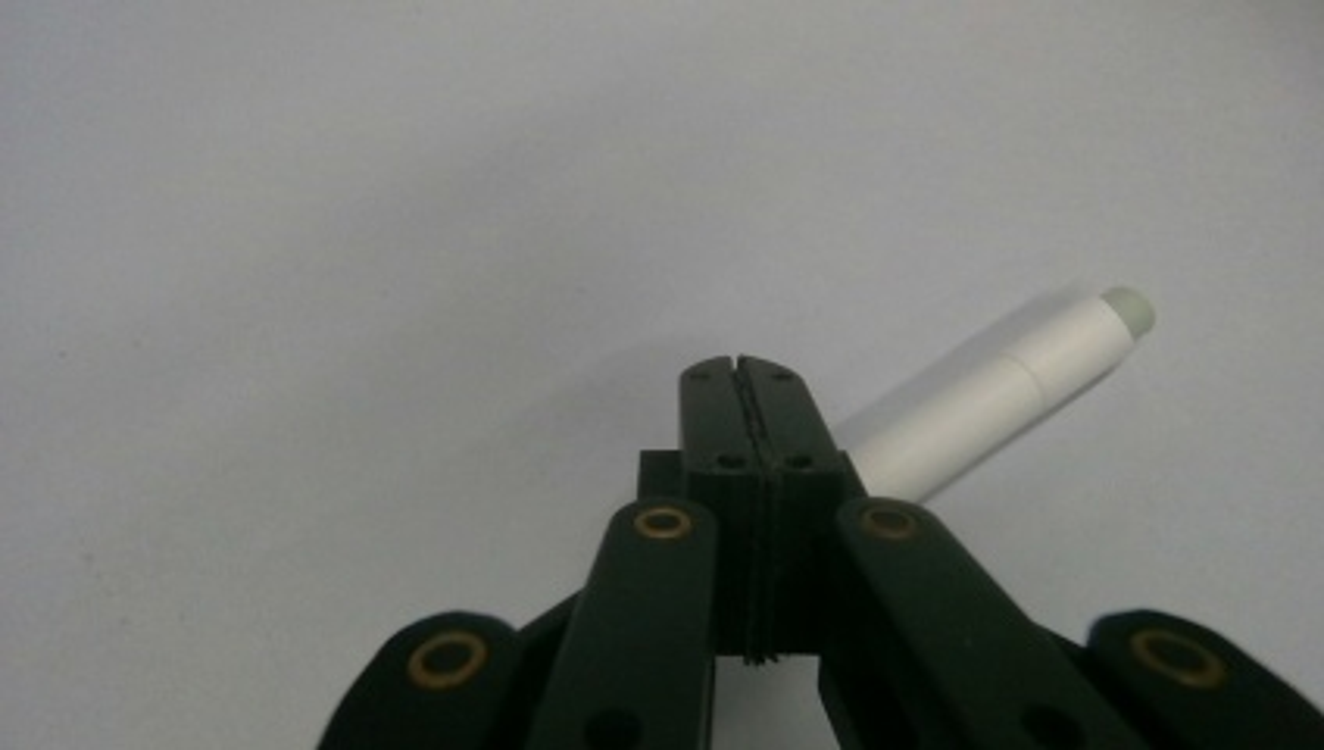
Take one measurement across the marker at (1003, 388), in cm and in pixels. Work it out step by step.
Physical span ≈ 1.3 cm
Edges: (985, 360), (1026, 423)
Apparent span = sqrt((1026 - 985)^2 + (423 - 360)^2) = 75 px
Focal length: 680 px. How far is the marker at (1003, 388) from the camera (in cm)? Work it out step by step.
Distance = focal length * physical span / apparent span = 680 * 1.3 / 75 = 11.8 cm
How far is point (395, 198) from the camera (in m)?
0.140
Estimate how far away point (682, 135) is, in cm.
14.5
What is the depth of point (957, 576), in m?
0.063
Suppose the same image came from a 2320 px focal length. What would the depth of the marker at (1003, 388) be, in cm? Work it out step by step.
Distance = focal length * physical span / apparent span = 2320 * 1.3 / 75 = 40.2 cm
